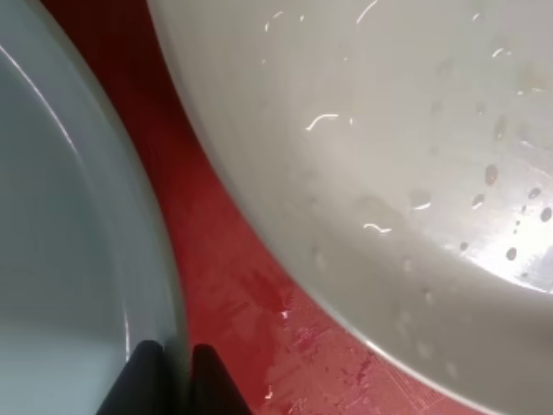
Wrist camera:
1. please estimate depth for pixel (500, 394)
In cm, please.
That's 9.8 cm.
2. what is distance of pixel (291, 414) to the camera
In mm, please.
Close to 117 mm.
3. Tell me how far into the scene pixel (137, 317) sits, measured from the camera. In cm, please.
10.7 cm.
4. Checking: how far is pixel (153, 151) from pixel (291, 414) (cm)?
Roughly 6.2 cm in a straight line.
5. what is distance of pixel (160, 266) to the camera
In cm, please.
Close to 10.4 cm.
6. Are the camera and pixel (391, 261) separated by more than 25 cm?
No
